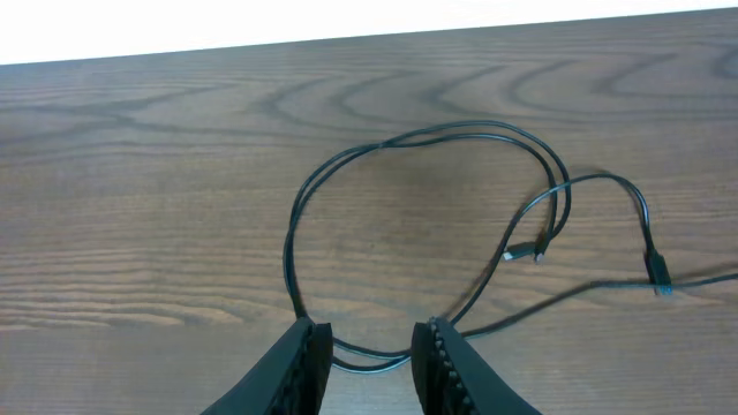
Seen from the camera, the spot at pixel (266,106) lies at a depth of 18.0 inches.
Seen from the camera, the spot at pixel (659,377) lies at a depth of 12.7 inches.
Seen from the camera, the spot at pixel (203,99) lies at a depth of 18.4 inches.
Seen from the camera, the spot at pixel (197,135) lies at a depth of 17.7 inches.
Seen from the camera, the spot at pixel (552,322) lies at a depth of 13.6 inches.
Seen from the camera, the spot at pixel (693,223) lies at a depth of 14.5 inches.
